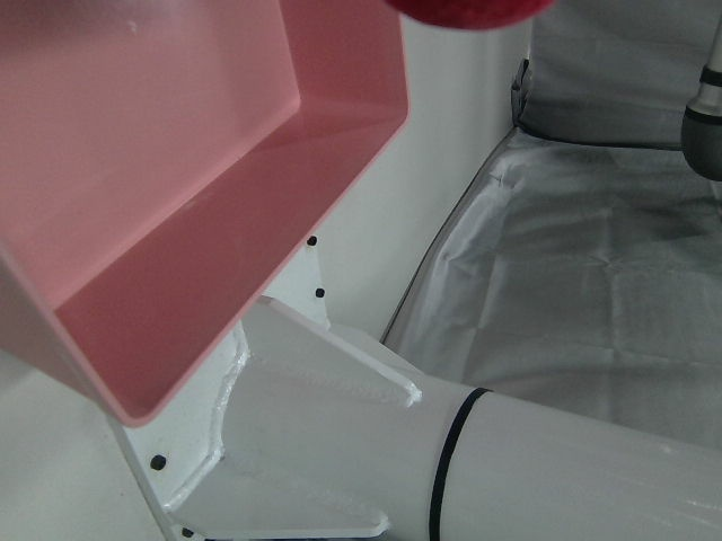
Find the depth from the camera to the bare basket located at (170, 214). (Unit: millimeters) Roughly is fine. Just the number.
345
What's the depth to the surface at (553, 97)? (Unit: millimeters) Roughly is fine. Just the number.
1411
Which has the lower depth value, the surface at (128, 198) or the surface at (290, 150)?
surface at (128, 198)
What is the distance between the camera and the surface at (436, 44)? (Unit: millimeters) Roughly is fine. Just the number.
744
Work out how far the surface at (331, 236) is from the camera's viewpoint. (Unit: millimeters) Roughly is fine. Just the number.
560
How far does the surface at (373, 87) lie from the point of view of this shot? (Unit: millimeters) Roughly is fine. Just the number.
407
